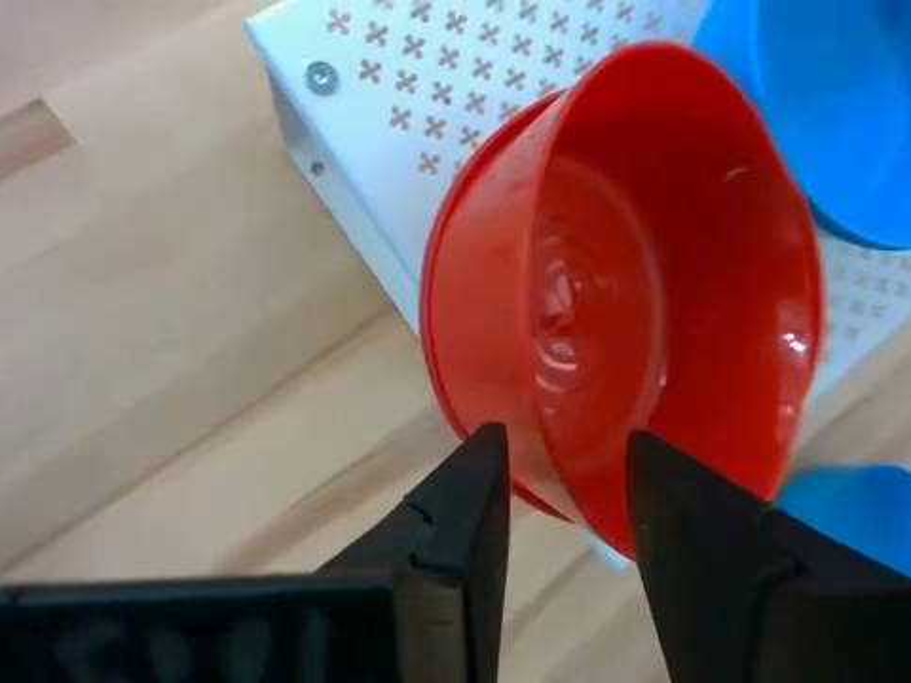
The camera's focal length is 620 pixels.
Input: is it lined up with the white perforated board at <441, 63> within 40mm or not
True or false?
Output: False
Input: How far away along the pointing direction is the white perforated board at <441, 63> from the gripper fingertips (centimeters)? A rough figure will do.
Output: ~11cm
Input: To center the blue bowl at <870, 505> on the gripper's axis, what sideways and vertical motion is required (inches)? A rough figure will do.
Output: Right: 9in, down: 8in
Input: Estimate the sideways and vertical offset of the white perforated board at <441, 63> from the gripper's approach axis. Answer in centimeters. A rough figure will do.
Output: Left: 4cm, up: 7cm
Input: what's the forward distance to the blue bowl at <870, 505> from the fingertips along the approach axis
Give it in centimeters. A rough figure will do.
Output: ~27cm
